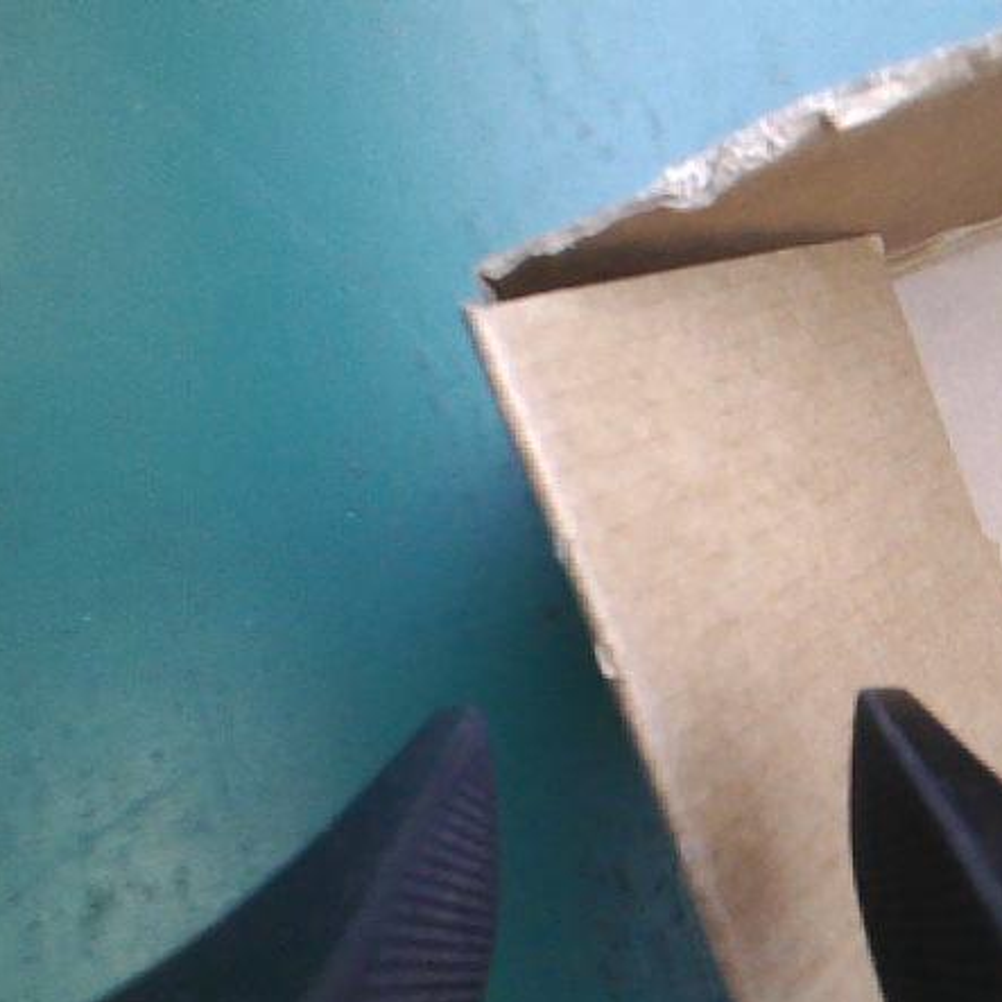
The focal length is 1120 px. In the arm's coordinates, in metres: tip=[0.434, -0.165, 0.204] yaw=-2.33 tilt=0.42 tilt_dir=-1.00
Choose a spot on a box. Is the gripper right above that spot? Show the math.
Box: at (969, 390)
Spot straight below the gripper: (608, 657)
Offset right in the picture ~ 0.083 m
Offset up in the picture ~ 0.057 m
Picture right, in the arm's axes = (cos(yaw), sin(yaw)) = (cos(-2.33), sin(-2.33)) = (-0.688, -0.725)
Picture up, in the arm's axes = (-sin(yaw), cos(yaw)) = (0.725, -0.688)
Move = offset right * picture right + offset up * picture up = 0.083 * (-0.688, -0.725) + 0.057 * (0.725, -0.688) = (-0.016, -0.099) m
New position = tip + move = (0.434, -0.165) + (-0.016, -0.099) = (0.418, -0.264) m
Length of the move = sqrt((-0.016)**2 + (-0.099)**2) = 0.100 m
Lined up (within 0.02 m)? 0.100 >= 0.02, so no
